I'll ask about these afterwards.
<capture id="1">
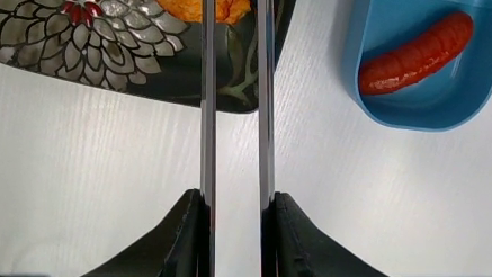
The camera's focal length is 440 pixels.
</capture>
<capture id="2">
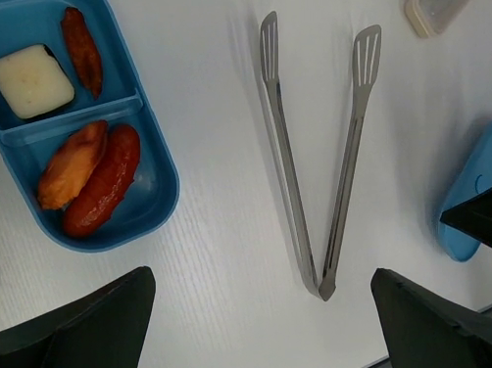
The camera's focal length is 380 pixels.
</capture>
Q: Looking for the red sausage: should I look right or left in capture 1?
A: Right.
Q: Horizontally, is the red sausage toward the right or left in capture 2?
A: Left.
